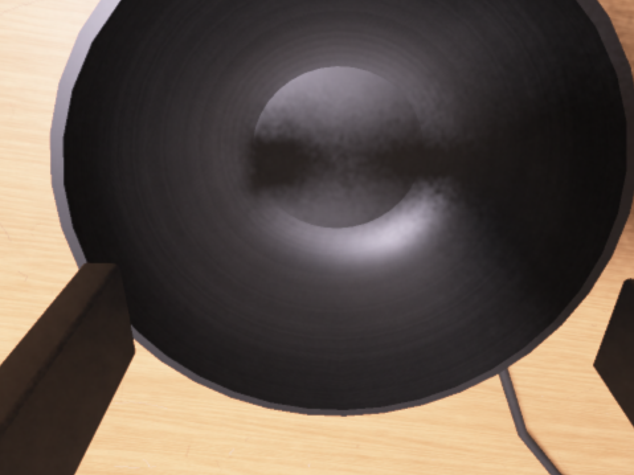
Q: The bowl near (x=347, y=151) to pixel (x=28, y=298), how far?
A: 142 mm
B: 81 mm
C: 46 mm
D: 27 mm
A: A: 142 mm
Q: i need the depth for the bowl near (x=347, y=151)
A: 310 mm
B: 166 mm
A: B: 166 mm
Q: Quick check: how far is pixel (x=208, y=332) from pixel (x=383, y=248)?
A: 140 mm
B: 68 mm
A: B: 68 mm
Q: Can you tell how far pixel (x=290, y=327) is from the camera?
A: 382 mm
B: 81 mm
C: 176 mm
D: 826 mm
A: C: 176 mm
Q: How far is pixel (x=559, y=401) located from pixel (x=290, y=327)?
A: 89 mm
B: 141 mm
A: B: 141 mm
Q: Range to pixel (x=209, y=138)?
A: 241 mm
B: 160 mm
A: B: 160 mm
